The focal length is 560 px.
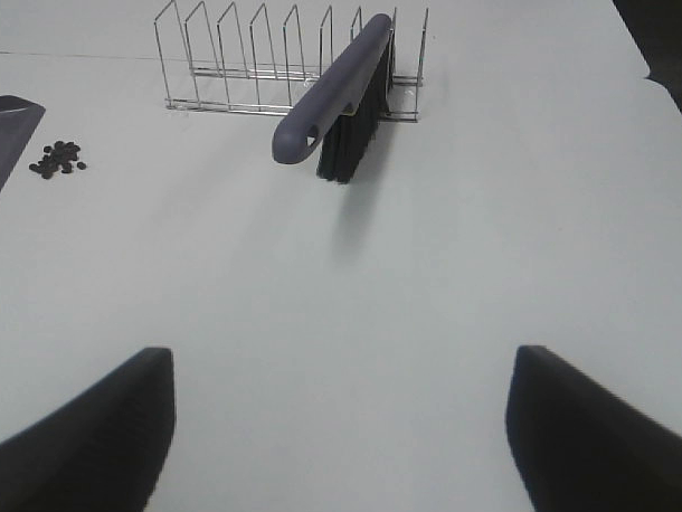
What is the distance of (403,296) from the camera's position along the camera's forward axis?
1.519 ft

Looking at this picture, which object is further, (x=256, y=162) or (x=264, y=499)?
(x=256, y=162)

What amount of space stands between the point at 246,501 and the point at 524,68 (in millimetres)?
607

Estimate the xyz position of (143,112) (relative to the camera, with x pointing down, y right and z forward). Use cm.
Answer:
(-16.8, -23.0, 65.2)

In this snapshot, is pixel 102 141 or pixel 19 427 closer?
pixel 19 427

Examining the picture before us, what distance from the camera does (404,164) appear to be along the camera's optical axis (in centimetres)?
58.4

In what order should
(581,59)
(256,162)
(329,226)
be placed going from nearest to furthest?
(329,226) → (256,162) → (581,59)

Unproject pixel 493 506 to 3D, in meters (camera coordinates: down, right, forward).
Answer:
(0.154, 0.094, 0.352)

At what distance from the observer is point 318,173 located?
1.879ft

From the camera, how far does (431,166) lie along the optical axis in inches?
22.90

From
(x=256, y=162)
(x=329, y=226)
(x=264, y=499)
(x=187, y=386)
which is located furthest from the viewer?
(x=256, y=162)

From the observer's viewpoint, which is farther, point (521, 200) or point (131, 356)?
point (521, 200)

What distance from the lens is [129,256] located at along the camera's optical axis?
19.51 inches

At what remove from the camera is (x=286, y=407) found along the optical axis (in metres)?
0.397

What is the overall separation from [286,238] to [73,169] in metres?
0.249

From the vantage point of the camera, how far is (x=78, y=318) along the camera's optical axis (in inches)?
17.71

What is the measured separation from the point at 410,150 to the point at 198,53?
0.342m

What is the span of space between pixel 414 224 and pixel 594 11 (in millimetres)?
538

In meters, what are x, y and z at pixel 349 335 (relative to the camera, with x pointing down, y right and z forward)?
(0.062, 0.007, 0.437)

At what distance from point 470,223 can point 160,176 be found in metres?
0.314

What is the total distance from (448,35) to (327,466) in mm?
627

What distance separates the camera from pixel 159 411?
0.365ft

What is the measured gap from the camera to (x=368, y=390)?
405 mm
